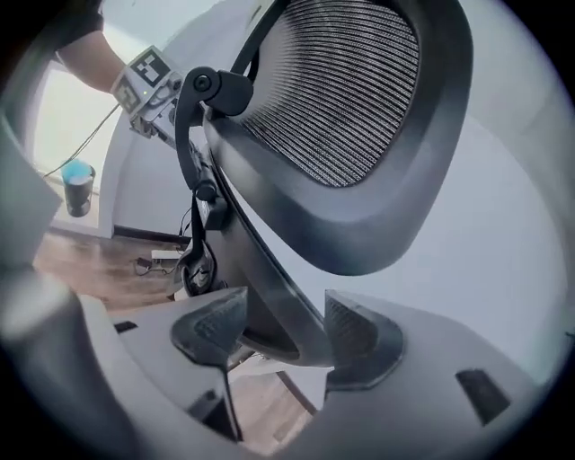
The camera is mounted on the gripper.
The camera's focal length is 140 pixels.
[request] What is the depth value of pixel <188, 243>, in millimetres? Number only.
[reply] 1034
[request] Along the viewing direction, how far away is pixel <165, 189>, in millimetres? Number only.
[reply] 657
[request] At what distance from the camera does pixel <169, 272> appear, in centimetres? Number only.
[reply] 77.2
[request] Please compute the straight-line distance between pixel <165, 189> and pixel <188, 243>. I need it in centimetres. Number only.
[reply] 54.7
